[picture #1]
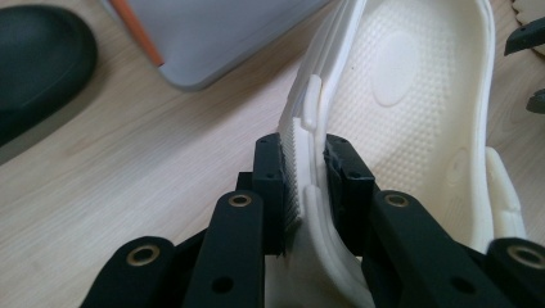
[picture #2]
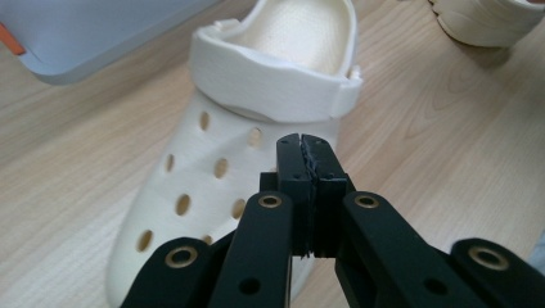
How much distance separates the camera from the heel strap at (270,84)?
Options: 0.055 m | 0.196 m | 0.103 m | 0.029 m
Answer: 0.103 m
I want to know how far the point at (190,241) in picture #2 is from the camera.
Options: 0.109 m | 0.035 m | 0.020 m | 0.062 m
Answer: 0.062 m
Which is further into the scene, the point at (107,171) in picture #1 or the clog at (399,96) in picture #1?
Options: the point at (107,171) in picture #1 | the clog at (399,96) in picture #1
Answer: the point at (107,171) in picture #1
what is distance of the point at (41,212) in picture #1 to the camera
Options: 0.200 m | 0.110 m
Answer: 0.200 m
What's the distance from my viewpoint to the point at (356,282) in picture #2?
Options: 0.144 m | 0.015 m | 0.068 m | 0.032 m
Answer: 0.068 m
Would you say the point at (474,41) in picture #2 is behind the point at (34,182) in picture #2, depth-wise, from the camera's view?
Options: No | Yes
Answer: Yes
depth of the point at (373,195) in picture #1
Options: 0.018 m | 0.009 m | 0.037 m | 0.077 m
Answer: 0.077 m
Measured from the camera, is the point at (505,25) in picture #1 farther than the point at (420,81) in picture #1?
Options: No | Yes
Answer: Yes
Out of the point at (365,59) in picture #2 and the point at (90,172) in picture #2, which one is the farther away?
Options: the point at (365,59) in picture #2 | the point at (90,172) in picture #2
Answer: the point at (365,59) in picture #2
